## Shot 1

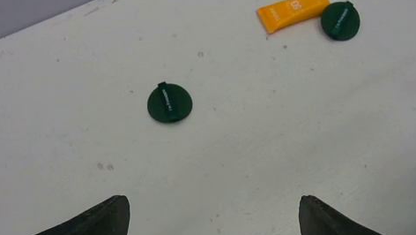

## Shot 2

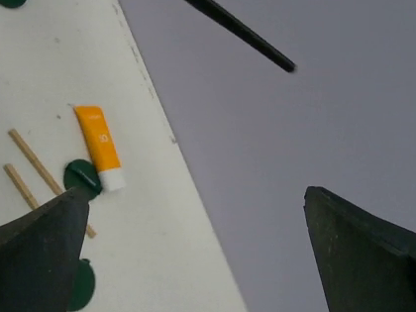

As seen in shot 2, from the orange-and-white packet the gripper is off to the right.
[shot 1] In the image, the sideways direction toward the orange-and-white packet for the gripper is right.
